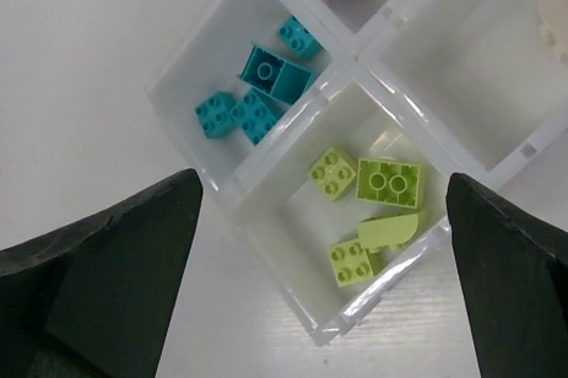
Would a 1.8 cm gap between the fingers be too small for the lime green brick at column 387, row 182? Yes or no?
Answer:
yes
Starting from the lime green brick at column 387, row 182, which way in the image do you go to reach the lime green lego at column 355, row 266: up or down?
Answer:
down
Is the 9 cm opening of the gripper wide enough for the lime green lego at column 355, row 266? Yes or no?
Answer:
yes
